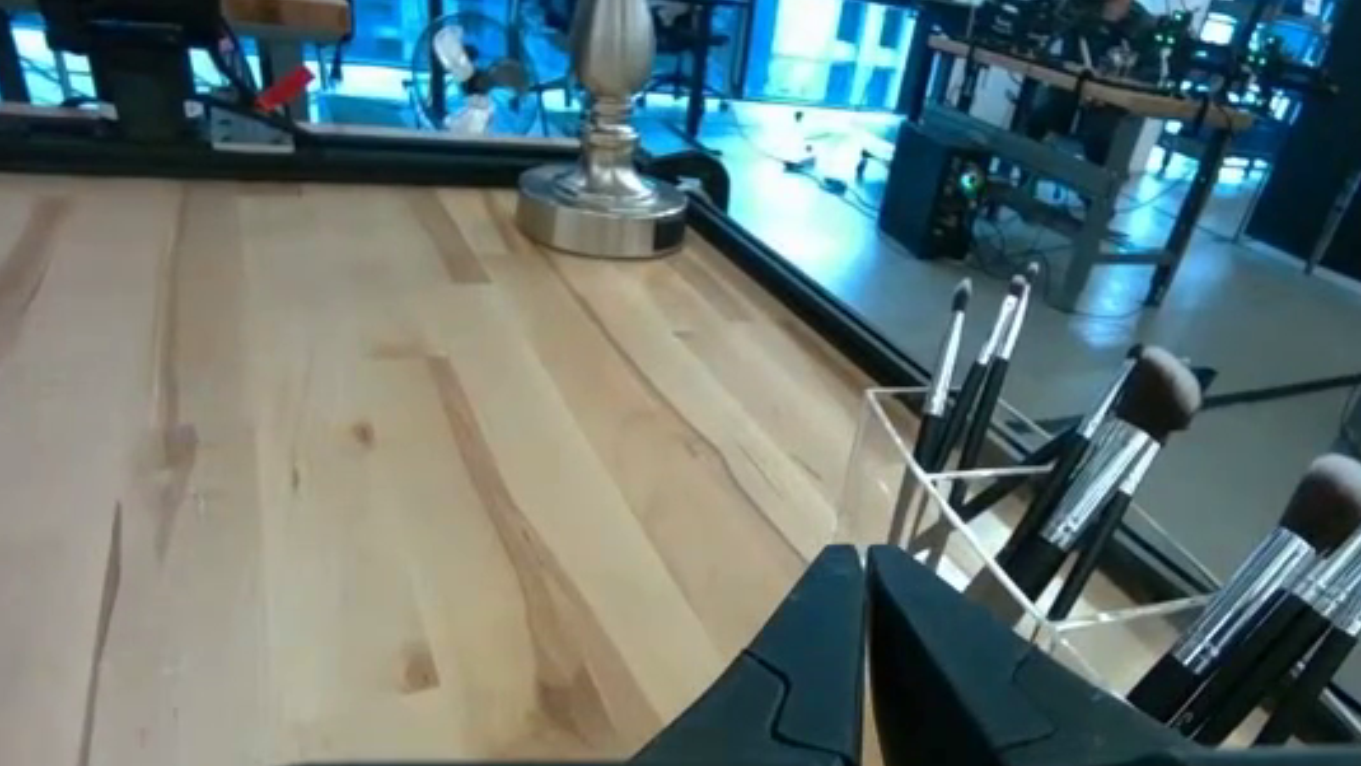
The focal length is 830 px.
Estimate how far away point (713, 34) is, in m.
4.798
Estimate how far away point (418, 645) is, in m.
0.266
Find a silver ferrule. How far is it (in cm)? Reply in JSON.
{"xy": [1280, 556], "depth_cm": 21.7}
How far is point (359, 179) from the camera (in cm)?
63.6
